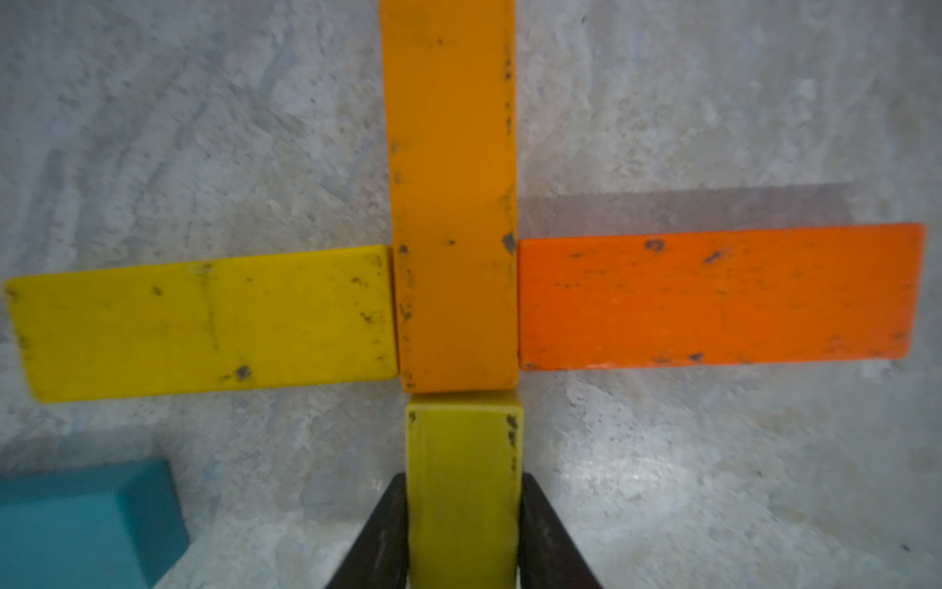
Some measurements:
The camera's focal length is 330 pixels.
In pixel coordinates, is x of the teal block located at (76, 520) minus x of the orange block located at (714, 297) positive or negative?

negative

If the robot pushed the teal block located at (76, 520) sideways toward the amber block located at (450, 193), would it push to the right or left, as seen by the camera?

right

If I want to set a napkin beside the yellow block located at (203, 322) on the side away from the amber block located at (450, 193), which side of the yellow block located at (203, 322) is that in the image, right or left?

left

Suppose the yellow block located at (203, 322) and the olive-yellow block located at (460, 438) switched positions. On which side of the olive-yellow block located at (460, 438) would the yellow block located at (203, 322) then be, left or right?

right

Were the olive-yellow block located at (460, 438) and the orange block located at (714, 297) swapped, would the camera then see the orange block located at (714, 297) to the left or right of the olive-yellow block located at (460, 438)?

left

